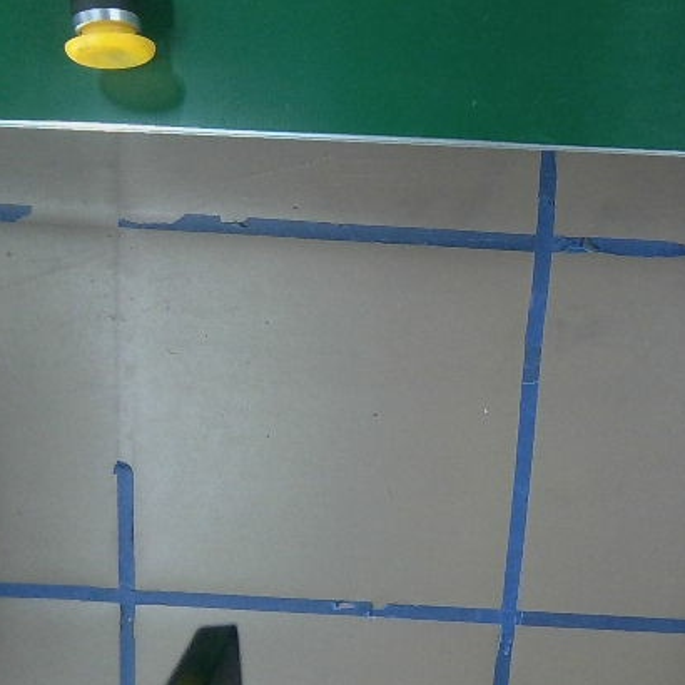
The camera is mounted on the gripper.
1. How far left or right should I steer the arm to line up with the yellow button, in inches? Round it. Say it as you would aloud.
Left by six inches
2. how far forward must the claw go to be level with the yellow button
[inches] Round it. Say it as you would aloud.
Eight inches
